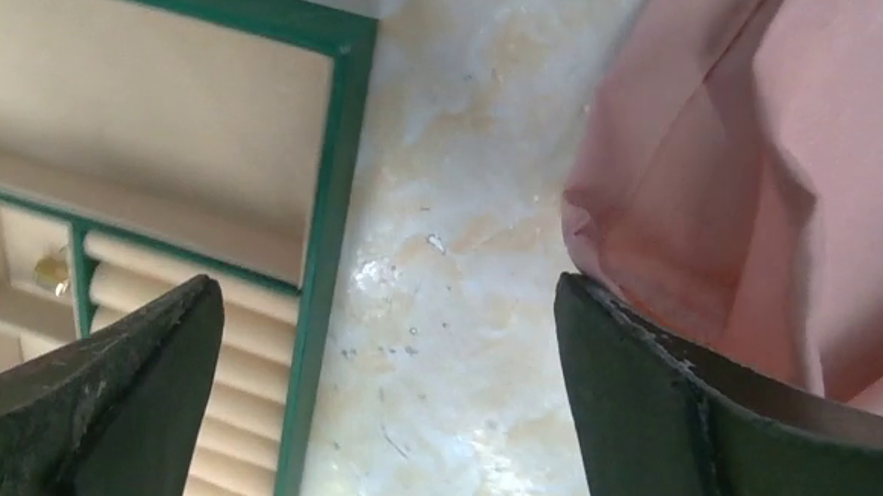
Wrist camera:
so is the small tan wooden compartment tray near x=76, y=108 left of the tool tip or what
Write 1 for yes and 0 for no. 1
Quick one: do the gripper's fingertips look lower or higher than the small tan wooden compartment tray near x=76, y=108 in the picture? lower
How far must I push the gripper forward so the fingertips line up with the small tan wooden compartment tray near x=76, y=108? 2.3 inches
